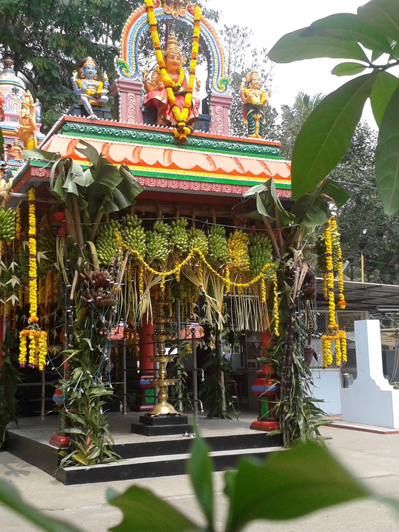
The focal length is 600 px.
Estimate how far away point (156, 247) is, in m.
5.766
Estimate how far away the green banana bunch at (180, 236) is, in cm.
591.4
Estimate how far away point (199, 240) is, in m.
6.020
